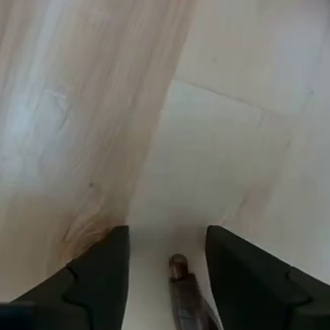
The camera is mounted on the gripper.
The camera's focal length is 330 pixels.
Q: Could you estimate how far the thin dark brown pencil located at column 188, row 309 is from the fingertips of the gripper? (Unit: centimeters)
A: 2.3
